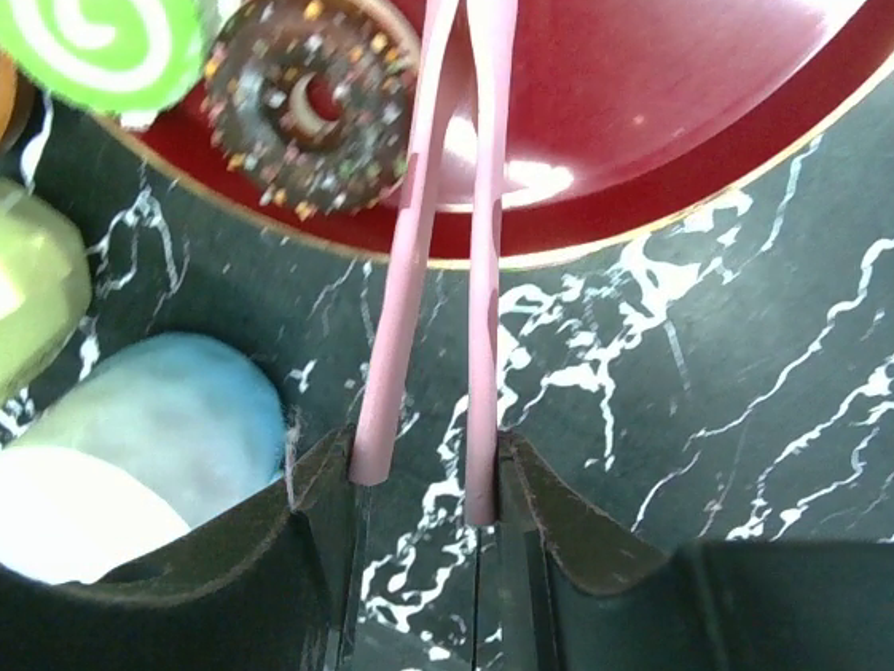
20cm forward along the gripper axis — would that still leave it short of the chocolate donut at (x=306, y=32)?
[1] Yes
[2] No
[2] No
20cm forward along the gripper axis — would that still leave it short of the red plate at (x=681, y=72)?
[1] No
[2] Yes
[1] No
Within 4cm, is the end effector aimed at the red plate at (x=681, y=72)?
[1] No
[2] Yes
[1] No
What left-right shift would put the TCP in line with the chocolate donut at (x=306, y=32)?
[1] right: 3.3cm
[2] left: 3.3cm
[2] left: 3.3cm
